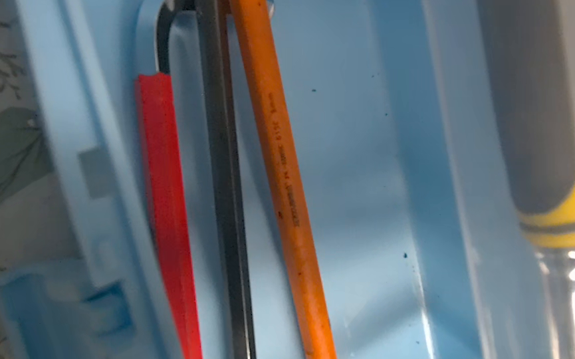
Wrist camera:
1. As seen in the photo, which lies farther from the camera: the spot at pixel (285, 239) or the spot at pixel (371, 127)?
spot at pixel (371, 127)
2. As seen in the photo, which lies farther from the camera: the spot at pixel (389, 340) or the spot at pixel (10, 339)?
spot at pixel (389, 340)
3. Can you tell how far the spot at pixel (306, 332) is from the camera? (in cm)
16.4
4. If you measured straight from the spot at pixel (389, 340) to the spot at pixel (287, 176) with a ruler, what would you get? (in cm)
9.5
